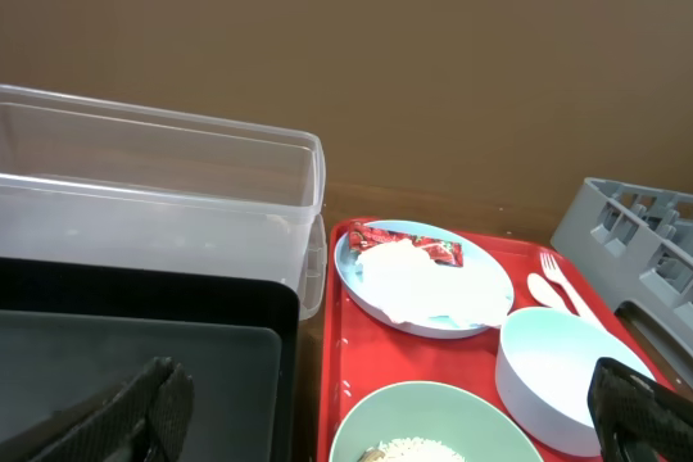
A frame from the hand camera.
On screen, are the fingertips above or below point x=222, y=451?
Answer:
Above.
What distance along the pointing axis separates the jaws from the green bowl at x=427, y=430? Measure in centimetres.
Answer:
10.7 cm.
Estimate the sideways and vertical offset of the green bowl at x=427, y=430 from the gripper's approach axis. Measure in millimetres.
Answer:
Right: 23 mm, then down: 152 mm.
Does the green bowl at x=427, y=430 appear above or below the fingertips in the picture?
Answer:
Below.
